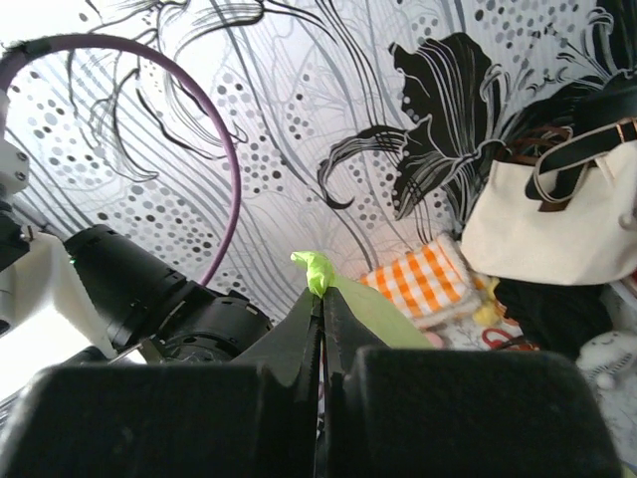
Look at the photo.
In this image, the depth of the surface at <583, 267> is roughly 554 millimeters.
The distance between the lens and the surface at <44, 119> is 550 millimeters.
From the camera's viewpoint, the closer of the surface at <354, 227> and the surface at <333, 57> is the surface at <333, 57>.
Of the surface at <486, 237> and the surface at <115, 154>, the camera is closer to the surface at <115, 154>.
The depth of the surface at <458, 71> is 619 millimeters.
Measured in 3D, the distance from the surface at <354, 227> to the surface at <458, 71> is 332 millimeters.
Between the surface at <583, 267> and the surface at <333, 57>, the distance is 476 millimeters.
